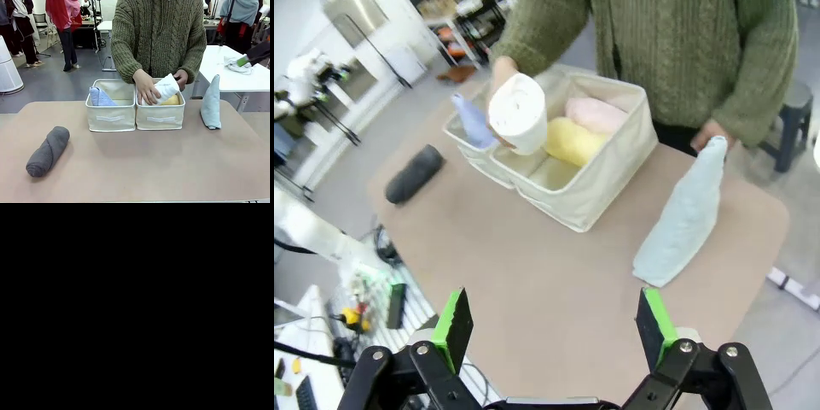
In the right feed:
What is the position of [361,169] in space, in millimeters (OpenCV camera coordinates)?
(-2122, -509, 3092)

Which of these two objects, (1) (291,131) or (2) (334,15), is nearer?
(2) (334,15)

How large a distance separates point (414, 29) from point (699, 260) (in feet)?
15.070

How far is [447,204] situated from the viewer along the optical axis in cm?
80.3

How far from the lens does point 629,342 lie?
1.543 ft

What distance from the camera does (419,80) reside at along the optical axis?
3.727 meters

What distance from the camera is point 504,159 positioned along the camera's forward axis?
654mm

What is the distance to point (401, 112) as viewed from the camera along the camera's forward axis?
3390 mm

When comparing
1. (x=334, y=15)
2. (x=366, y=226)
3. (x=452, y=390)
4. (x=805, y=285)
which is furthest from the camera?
(x=334, y=15)

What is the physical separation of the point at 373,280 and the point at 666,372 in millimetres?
1104

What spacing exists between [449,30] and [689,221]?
11.053 ft

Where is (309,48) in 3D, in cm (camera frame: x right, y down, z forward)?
(-309.2, -213.9, 272.7)

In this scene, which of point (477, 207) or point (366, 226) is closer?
point (477, 207)

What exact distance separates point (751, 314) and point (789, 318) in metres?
0.191

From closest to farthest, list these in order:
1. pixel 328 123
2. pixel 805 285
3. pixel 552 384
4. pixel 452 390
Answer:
pixel 452 390 → pixel 552 384 → pixel 805 285 → pixel 328 123

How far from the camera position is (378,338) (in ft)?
2.790

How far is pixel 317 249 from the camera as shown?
75.9 cm

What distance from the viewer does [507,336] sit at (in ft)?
1.821

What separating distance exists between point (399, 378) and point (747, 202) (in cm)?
59.9

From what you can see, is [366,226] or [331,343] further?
[366,226]

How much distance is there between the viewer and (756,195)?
49.9 centimetres

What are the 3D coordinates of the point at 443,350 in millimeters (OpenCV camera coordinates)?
(-37, 49, 100)

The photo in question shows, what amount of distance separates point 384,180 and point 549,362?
86.6cm
